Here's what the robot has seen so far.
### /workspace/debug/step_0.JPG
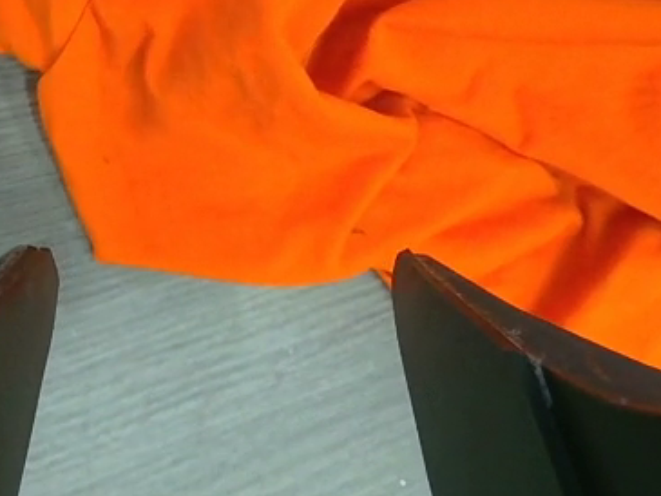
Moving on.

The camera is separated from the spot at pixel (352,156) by 21.8 cm.
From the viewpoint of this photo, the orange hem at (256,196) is 21.6 cm away.
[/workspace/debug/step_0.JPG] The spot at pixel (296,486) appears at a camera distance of 25.9 cm.
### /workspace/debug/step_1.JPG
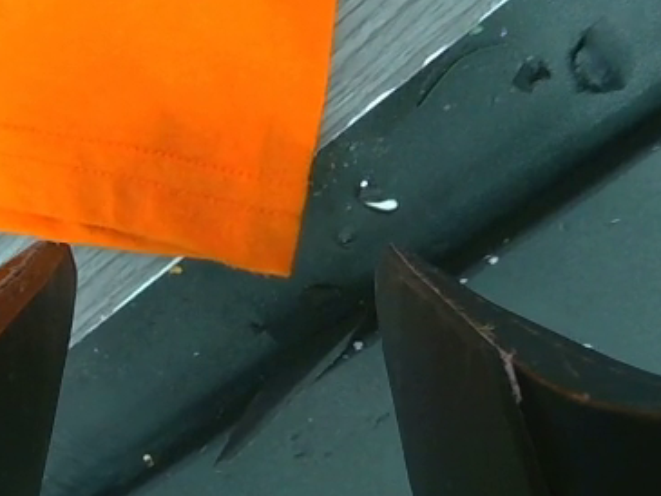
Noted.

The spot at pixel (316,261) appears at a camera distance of 18.5 cm.
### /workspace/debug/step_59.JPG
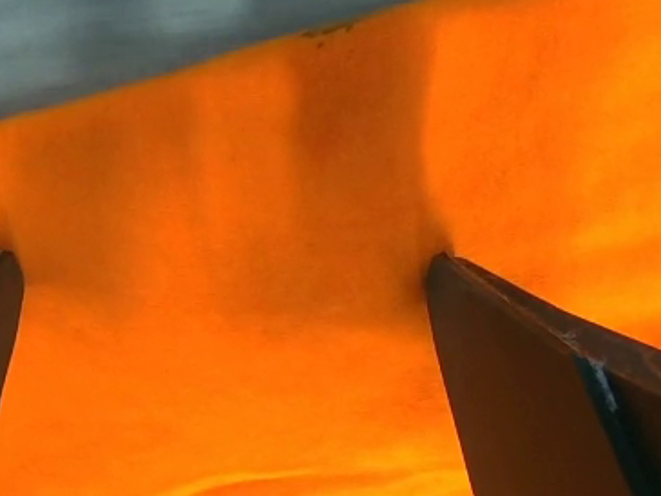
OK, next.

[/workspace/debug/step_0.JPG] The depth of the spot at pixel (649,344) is 29.7 cm.
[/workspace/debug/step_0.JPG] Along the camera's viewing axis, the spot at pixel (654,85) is 26.6 cm out.
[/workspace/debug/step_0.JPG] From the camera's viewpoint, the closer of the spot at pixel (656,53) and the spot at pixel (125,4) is the spot at pixel (125,4).
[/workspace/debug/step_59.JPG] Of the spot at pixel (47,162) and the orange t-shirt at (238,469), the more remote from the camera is the orange t-shirt at (238,469).
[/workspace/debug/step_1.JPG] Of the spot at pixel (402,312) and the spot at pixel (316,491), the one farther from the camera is the spot at pixel (316,491).
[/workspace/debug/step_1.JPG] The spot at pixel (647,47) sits 16.4 cm from the camera.
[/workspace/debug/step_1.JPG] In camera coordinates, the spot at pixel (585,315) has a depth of 16.7 cm.
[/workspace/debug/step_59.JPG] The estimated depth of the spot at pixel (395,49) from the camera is 13.4 cm.
